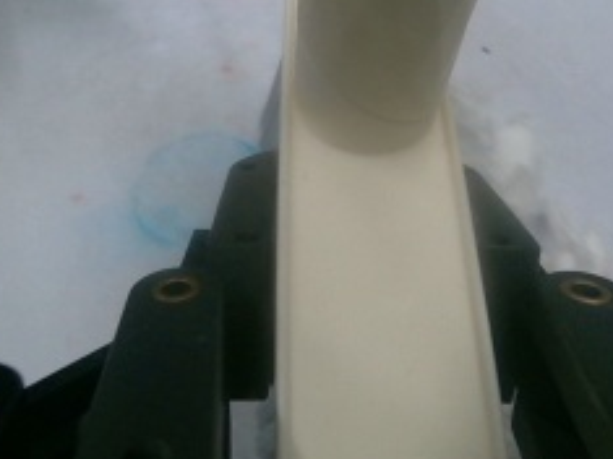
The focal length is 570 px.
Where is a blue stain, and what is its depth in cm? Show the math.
Position in the image: (181, 181)
Opposite edges: (150, 237), (215, 133)
Size in pixels = sqrt((215 - 150)^2 + (237 - 133)^2) = 123 px
Real size ≈ 4.2 cm
Depth = focal length * real size / size in pixels = 570 * 4.2 / 123 = 19.5 cm
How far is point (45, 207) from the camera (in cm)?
18.1
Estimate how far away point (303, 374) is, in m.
0.071
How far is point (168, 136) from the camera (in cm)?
19.5
